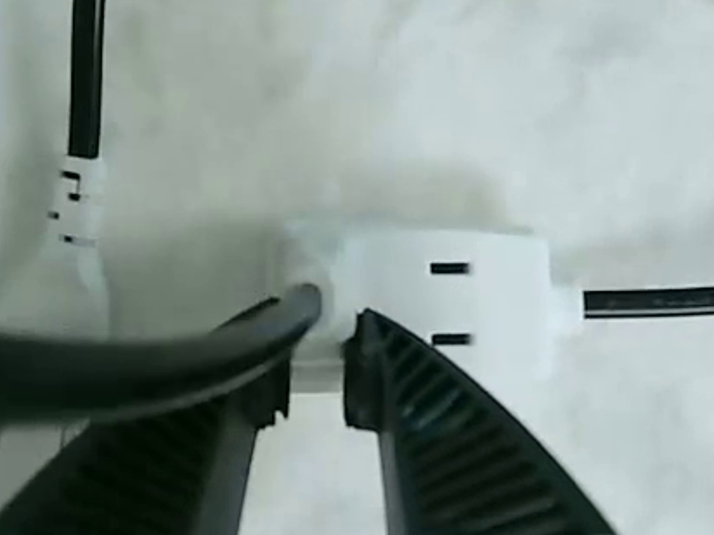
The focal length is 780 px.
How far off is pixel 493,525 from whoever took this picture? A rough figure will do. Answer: 9 cm
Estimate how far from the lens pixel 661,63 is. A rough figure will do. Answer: 15 cm
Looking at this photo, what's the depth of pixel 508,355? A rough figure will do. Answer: 14 cm
